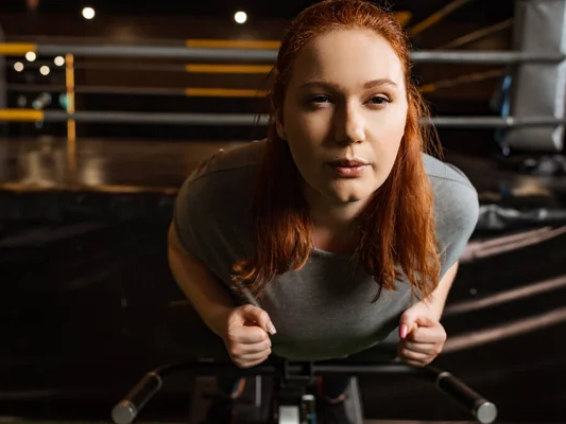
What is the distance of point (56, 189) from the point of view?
3.83 feet

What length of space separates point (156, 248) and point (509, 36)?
336 cm

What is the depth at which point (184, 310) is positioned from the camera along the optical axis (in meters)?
0.84

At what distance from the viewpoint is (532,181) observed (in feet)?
4.66

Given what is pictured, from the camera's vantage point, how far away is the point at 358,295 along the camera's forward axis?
2.34 feet

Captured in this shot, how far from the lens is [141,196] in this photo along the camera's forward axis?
1156 mm

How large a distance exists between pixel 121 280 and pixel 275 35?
14.9 ft

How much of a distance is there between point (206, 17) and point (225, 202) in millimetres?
4916

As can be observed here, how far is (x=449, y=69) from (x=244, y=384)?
12.2 ft

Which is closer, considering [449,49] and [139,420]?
[139,420]

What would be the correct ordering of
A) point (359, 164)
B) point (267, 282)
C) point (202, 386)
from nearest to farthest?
point (359, 164), point (267, 282), point (202, 386)

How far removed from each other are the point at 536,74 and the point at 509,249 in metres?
0.61

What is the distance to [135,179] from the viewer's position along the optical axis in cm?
140

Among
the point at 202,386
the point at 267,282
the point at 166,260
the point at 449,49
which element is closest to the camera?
the point at 267,282

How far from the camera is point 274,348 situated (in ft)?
2.56

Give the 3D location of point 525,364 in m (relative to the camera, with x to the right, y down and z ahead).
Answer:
(0.49, 0.31, 1.23)

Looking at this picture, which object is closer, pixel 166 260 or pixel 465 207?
pixel 465 207

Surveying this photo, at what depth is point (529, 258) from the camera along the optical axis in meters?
1.19

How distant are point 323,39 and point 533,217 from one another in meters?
0.76

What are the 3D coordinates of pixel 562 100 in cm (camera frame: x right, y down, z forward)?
(72, -29, 157)

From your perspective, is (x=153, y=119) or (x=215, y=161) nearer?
(x=215, y=161)

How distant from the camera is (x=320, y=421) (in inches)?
35.4

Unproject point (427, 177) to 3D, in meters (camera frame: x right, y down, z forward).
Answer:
(0.16, -0.04, 0.68)
